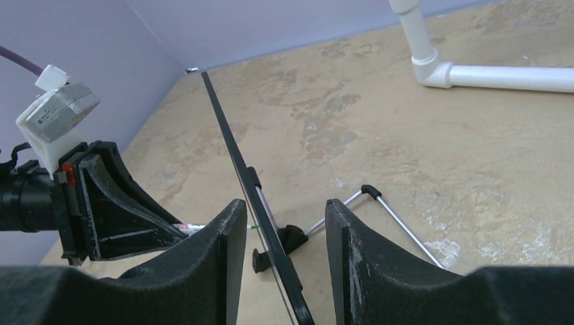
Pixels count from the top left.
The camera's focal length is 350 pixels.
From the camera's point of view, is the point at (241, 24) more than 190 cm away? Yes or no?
no
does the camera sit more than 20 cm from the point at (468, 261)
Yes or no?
yes
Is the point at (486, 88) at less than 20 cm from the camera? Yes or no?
no
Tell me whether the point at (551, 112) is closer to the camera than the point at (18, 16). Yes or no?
yes
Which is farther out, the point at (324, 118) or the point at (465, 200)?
the point at (324, 118)
